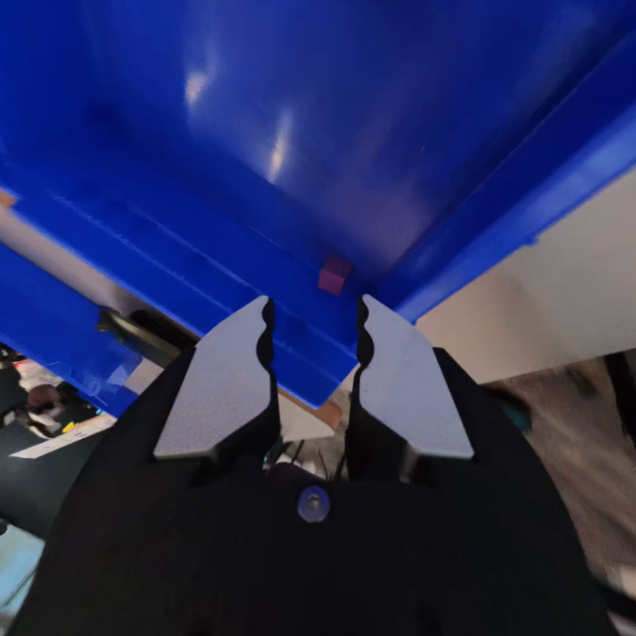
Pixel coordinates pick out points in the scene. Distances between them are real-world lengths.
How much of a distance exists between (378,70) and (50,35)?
8.18 inches

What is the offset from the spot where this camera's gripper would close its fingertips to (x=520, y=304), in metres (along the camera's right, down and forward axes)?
(0.138, 0.001, 0.037)

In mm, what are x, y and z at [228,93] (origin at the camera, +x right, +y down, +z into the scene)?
(-55, -139, 165)

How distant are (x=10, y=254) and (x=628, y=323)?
2.344 feet

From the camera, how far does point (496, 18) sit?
104 millimetres

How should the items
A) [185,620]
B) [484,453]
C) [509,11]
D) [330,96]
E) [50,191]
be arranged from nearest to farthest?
1. [185,620]
2. [484,453]
3. [509,11]
4. [330,96]
5. [50,191]

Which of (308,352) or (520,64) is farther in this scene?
(308,352)

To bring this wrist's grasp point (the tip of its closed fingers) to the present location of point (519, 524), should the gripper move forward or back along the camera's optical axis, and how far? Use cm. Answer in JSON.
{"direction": "back", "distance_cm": 9.4}

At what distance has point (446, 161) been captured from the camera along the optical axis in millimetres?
142

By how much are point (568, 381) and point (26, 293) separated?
66.22 inches

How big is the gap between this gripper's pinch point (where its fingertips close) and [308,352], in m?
0.070

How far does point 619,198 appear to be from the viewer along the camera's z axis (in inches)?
4.90

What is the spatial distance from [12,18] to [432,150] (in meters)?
0.247

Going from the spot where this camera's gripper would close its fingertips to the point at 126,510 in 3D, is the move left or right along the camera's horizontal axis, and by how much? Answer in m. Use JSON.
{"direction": "left", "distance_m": 0.036}

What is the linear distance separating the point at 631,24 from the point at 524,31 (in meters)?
0.032

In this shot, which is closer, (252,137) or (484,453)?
(484,453)

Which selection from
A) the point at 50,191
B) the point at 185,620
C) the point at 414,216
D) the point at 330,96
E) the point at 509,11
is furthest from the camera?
the point at 50,191

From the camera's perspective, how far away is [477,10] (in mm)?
104

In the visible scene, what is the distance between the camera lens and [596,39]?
0.097m

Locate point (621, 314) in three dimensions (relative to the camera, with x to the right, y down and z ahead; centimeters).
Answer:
(18.0, -0.2, 15.8)

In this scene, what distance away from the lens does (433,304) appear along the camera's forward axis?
0.487 ft

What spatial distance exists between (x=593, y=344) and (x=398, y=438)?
200 millimetres

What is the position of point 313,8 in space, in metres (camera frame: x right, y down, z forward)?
(-0.002, -0.143, 0.124)

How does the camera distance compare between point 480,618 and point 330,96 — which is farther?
point 330,96

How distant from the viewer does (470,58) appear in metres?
0.113

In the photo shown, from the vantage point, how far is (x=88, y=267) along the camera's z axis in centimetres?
33.1

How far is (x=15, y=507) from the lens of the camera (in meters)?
2.351
